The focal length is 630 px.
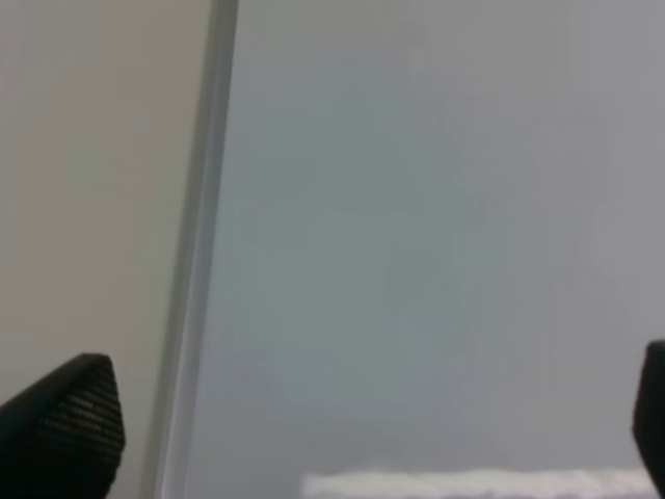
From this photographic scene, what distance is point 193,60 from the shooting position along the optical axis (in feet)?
1.64

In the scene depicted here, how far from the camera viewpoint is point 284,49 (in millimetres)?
492

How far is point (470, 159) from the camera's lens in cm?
43.4

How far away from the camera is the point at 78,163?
437mm

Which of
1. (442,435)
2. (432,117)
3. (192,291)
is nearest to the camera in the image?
(442,435)

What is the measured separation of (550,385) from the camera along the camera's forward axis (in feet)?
1.12

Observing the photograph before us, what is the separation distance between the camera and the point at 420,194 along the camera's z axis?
0.42 m

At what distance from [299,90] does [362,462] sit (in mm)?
272

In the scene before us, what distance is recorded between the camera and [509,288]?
0.38m

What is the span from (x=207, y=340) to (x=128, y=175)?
143 mm

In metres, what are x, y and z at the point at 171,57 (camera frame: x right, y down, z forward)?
(-0.125, -0.148, 0.499)

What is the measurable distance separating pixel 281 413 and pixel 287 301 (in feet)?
0.23

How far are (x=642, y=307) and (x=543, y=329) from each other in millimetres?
62

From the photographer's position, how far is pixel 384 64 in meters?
0.48

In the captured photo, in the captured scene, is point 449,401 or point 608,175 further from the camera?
point 608,175

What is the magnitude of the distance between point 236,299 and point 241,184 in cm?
9.0

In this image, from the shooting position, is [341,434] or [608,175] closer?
[341,434]

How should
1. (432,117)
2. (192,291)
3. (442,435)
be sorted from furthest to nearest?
(432,117) → (192,291) → (442,435)

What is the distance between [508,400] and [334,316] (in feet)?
0.35

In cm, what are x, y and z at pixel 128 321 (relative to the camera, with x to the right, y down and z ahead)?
(-11.8, 4.4, 36.9)

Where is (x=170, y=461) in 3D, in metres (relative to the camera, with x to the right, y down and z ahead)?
(-0.080, 0.108, 0.319)

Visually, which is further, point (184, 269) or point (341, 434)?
point (184, 269)

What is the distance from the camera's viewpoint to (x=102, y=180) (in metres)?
0.43
